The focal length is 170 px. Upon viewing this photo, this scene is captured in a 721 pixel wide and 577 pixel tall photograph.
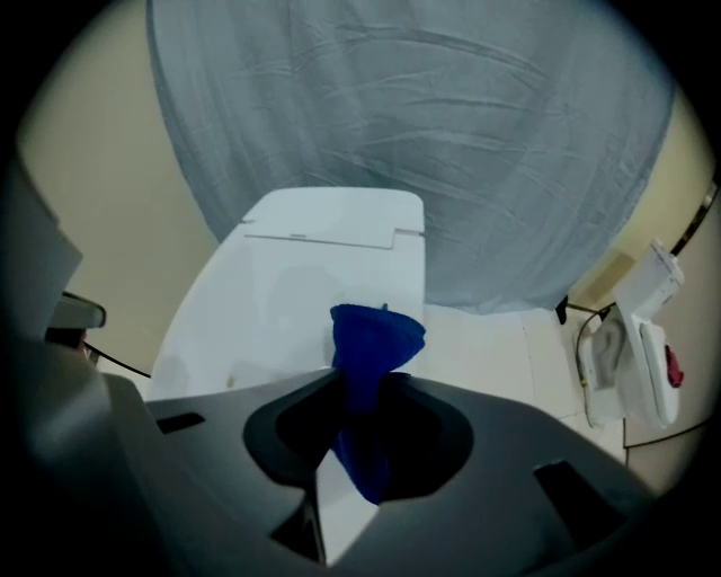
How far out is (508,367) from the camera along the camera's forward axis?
0.554 meters

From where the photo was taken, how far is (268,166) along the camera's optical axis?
18.12 inches

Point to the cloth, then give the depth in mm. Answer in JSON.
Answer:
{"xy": [373, 337], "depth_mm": 108}

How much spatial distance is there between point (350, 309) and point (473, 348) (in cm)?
74.6

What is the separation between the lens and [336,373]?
9.5 cm

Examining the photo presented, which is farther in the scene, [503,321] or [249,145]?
[503,321]

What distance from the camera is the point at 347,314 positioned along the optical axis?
0.120m

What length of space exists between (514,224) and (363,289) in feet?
1.863

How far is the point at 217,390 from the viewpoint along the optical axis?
152 mm

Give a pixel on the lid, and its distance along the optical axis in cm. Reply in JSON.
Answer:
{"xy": [282, 294], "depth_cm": 22.6}

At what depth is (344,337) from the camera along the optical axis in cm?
11.3

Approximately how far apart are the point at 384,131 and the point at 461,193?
10.48 inches

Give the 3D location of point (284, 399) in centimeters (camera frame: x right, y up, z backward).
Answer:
(-3.2, -4.8, -5.9)

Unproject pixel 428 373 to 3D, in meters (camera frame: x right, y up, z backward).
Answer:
(0.258, -0.347, -0.592)

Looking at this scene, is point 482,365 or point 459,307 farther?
point 459,307

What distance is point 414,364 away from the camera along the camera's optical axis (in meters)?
0.163

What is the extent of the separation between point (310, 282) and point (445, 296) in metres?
0.655

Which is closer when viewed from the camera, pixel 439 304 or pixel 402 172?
pixel 402 172

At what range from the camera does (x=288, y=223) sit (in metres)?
0.315
